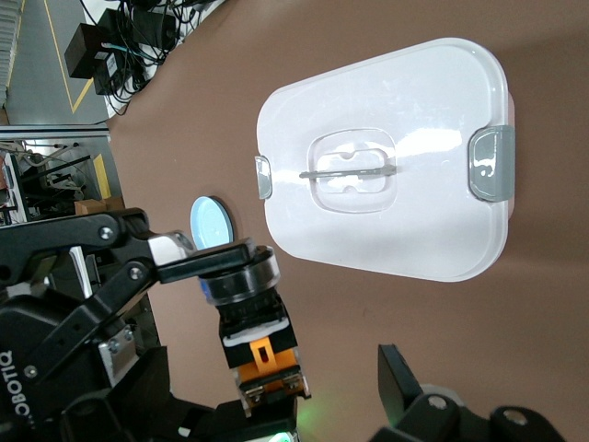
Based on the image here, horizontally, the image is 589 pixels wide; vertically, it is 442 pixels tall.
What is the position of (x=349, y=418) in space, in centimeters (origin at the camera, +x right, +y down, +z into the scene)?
(10.6, 39.4, 71.2)

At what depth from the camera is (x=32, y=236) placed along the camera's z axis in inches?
5.01

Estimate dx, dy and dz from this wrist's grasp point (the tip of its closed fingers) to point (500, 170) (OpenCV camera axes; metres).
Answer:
(0.186, -0.104, 0.141)

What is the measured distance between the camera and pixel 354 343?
0.664 metres

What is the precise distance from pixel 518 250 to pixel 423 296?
15.3 cm

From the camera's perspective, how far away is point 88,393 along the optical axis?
13.4 cm

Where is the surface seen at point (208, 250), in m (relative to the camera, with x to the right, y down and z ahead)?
(-0.034, 0.011, 0.137)

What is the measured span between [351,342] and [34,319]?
1.989 feet

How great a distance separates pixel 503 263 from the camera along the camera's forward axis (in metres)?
0.459

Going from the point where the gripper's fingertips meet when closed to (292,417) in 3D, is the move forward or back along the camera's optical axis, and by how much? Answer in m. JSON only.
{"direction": "back", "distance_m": 0.023}

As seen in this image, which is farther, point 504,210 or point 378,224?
point 378,224

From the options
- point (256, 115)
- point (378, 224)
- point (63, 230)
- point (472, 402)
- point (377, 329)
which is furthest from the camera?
point (256, 115)

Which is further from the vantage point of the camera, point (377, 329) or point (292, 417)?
point (377, 329)

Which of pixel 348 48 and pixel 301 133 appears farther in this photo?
pixel 348 48

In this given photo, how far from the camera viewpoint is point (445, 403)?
101 millimetres

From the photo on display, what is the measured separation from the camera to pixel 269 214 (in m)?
0.523

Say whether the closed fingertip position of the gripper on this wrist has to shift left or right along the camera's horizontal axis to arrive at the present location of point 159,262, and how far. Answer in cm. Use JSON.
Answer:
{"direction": "left", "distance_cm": 4.1}

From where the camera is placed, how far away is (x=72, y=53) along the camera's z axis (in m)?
1.139

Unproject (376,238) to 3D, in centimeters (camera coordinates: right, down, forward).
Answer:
(9.1, 1.8, 40.7)

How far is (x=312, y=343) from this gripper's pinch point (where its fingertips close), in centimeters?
61.9

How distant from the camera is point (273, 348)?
142 millimetres

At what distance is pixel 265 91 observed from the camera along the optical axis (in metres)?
0.712

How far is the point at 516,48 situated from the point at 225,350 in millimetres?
465

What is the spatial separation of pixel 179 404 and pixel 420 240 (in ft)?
0.937

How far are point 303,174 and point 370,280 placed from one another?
0.252 m

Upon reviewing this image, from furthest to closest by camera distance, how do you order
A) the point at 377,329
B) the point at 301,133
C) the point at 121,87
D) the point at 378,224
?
the point at 121,87 > the point at 377,329 > the point at 301,133 > the point at 378,224

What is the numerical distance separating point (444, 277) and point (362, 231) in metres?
0.105
